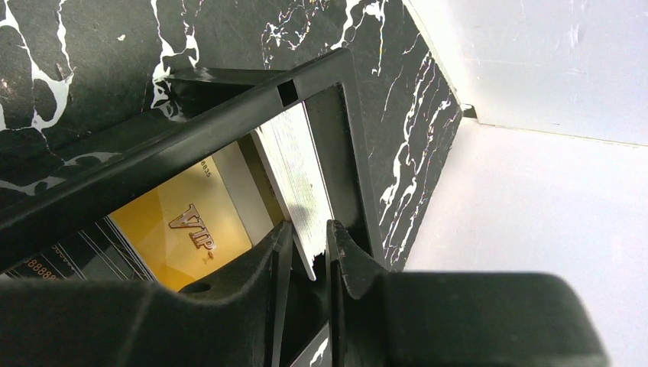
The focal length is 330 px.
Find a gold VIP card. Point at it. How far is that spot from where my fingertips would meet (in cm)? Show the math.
Where the fingertips would meet: at (307, 226), depth: about 14.9 cm
Gold VIP card: at (179, 225), depth: about 15.1 cm
Forward = object depth - fingertip depth = 15.1 - 14.9 = 0.2 cm
Right of the fingertips: about -5.9 cm
Down from the fingertips: about 0.0 cm
Straight-line distance = sqrt(forward^2 + right^2 + down^2) = sqrt(0.2^2 + (-5.9)^2 + 0.0^2) = 5.9 cm
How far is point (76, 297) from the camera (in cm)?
3.2
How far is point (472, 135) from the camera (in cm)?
46.0
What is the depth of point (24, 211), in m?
0.064
